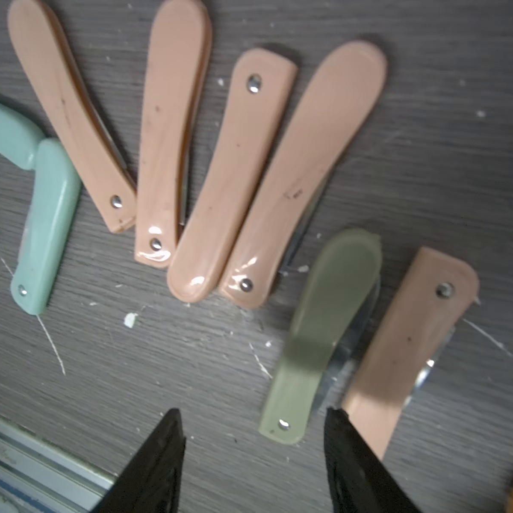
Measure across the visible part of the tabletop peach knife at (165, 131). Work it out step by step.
Real span ≈ 2.0 cm
Opposite edges: (141, 128), (190, 135)
Apparent span = √((190 - 141)² + (135 - 128)²) = 49 px
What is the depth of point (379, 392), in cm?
11.3
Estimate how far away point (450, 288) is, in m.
0.099
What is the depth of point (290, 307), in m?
0.127
